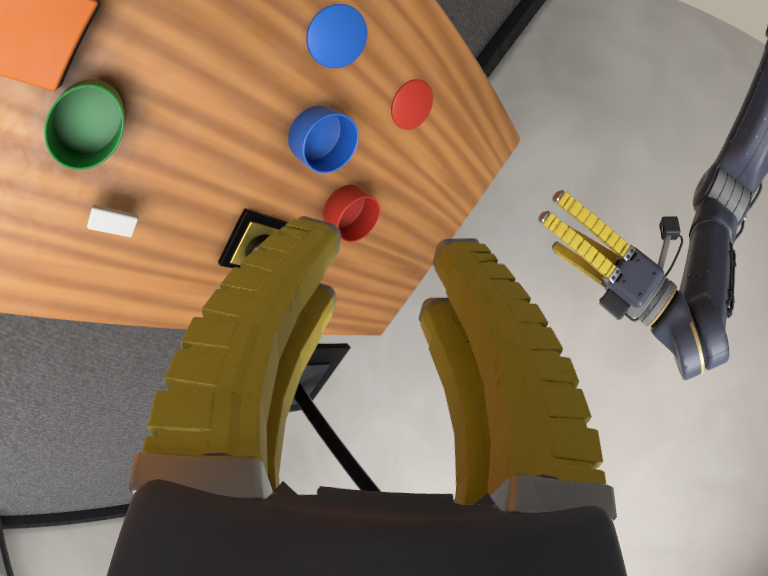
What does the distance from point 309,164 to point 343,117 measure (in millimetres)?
84

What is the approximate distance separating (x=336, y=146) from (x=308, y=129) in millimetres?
95

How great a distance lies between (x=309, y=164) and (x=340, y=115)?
87mm

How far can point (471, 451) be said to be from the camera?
3.75 inches

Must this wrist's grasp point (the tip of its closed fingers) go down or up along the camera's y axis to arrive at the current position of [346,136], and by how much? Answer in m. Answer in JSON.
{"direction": "up", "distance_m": 0.223}

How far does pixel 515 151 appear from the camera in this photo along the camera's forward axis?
144.2 cm

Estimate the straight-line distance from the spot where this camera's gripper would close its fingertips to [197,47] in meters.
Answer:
0.373

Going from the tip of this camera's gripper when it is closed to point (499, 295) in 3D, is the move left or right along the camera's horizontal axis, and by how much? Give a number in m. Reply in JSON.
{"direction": "right", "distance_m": 0.038}

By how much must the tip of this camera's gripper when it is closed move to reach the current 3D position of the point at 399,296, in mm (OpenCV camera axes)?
(42, 26, 806)

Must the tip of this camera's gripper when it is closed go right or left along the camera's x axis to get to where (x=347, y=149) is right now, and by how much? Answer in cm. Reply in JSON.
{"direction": "left", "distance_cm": 5.4}

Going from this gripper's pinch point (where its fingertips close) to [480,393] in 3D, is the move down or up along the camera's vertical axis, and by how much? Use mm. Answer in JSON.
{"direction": "down", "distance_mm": 39}

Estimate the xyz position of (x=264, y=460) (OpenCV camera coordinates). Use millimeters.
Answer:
(-24, 35, 63)

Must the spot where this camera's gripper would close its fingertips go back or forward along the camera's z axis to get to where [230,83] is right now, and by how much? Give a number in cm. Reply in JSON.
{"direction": "forward", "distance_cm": 20.4}

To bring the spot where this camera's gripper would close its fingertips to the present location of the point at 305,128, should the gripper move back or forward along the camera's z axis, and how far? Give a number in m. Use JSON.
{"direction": "forward", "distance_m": 0.275}

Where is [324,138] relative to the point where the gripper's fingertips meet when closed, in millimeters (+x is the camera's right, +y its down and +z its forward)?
(-89, -222, 346)

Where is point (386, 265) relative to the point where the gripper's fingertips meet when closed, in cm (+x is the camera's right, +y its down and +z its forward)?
(0.6, -4.9, 67.2)

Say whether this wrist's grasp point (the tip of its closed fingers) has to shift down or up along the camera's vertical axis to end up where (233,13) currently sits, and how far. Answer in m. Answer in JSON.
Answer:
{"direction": "up", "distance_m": 0.312}

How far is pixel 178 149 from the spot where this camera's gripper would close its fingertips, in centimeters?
37.3

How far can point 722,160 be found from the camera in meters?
0.371

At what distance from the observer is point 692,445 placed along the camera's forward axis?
87.5cm
